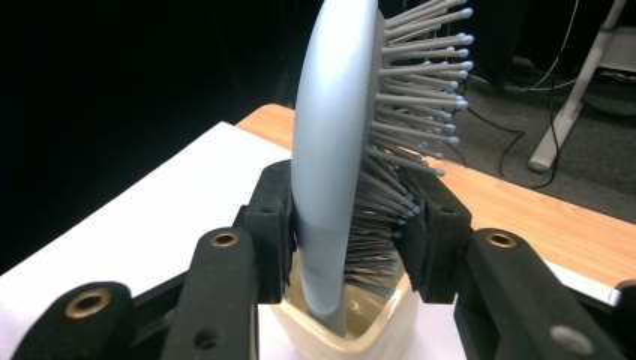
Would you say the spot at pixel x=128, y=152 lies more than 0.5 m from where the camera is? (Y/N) Y
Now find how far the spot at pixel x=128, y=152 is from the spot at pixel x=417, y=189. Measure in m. 1.149 m
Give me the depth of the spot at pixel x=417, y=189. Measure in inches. 3.5 in
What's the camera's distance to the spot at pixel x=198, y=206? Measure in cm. 40.7 cm
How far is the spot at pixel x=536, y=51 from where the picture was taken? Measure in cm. 146.7 cm
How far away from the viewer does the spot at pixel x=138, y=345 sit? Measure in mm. 58 mm
